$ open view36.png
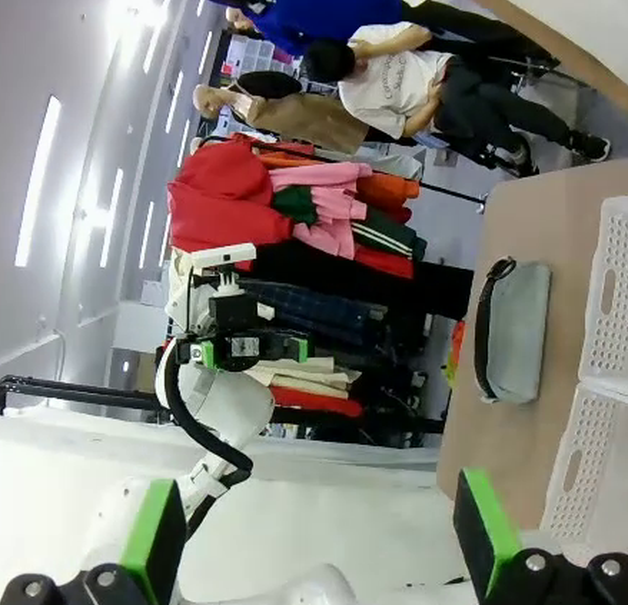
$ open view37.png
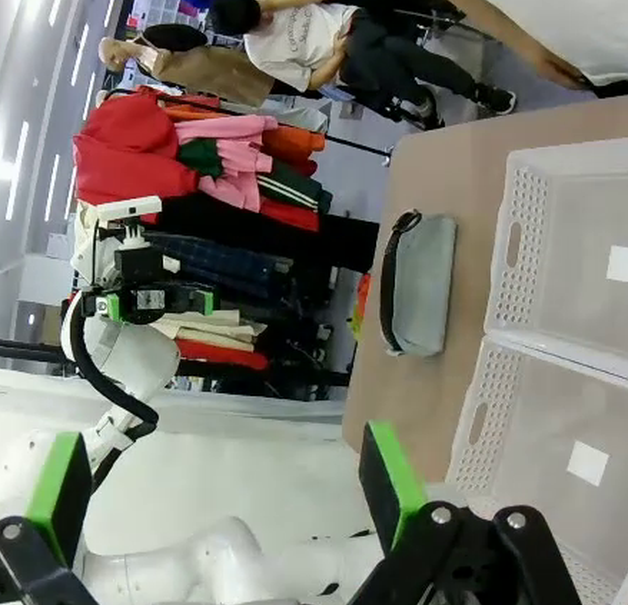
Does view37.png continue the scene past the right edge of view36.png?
yes

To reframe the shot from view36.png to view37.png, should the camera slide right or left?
right

